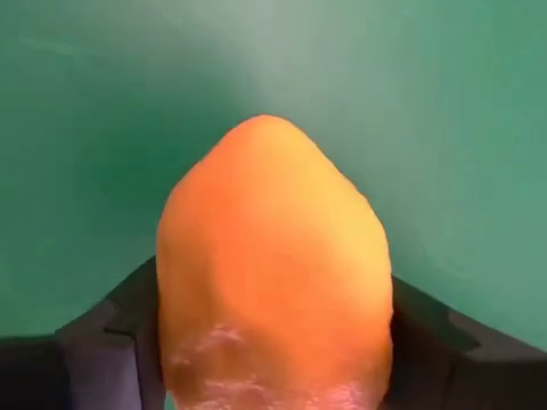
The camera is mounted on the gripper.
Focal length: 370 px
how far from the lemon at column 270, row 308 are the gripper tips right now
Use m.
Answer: 0.040 metres
